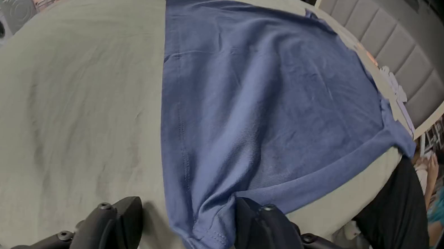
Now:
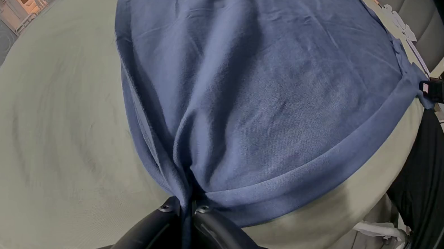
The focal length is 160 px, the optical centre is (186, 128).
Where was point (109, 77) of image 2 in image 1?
[157, 81]
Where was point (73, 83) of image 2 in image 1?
[116, 75]
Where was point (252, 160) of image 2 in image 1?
[264, 173]
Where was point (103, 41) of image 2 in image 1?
[150, 47]
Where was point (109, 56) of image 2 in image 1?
[157, 63]
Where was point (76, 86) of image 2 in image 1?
[119, 78]
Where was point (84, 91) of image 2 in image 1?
[129, 85]
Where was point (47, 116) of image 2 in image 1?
[78, 96]
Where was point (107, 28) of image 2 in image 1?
[153, 37]
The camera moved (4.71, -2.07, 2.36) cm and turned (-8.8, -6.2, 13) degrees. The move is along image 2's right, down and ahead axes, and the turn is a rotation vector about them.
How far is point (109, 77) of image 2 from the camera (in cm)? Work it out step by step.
Match in image 1: (157, 81)
Lens distortion: too large to triangulate
Depth ≈ 13.9 cm
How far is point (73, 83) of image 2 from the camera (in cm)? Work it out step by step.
Match in image 1: (116, 75)
Lens distortion: too large to triangulate
Depth ≈ 14.7 cm
